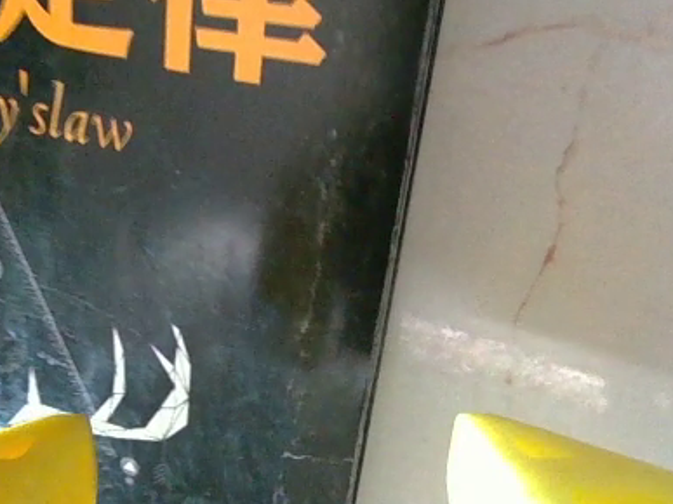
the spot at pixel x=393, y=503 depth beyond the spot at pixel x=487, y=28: 3.4 cm
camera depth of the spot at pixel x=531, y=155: 10.4 cm
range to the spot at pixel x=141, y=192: 10.7 cm
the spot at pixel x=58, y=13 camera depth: 10.0 cm
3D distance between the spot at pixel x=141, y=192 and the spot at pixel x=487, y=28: 5.8 cm
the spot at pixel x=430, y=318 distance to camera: 11.8 cm
